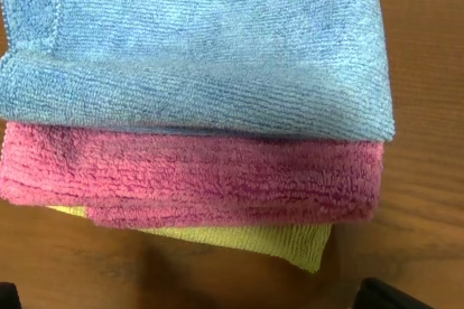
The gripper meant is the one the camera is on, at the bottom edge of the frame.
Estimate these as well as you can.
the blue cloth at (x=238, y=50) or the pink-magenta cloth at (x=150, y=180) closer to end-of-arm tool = pink-magenta cloth
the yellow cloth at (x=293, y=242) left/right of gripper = right
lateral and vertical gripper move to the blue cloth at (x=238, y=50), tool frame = right by 2.3 cm, then up by 5.2 cm
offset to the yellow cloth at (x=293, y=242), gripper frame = right by 5.1 cm, then down by 2.8 cm, then forward by 6.1 cm
